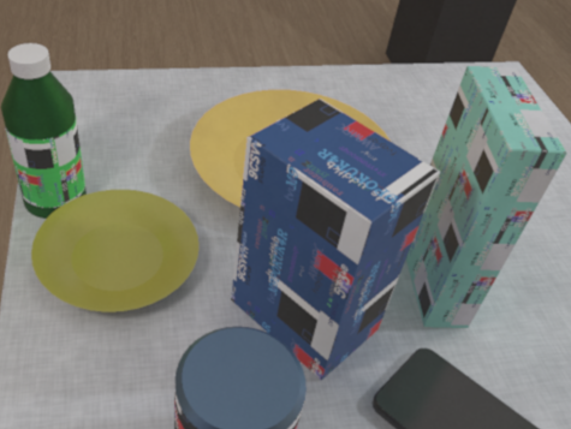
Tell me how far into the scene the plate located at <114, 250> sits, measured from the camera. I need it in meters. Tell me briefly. About 0.540 meters.
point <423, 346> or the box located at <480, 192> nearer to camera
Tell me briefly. The box located at <480, 192> is in front.
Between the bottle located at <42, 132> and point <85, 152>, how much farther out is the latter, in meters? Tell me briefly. It's 0.138 meters deeper.
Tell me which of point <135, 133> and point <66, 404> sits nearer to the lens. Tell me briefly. Looks like point <66, 404>.
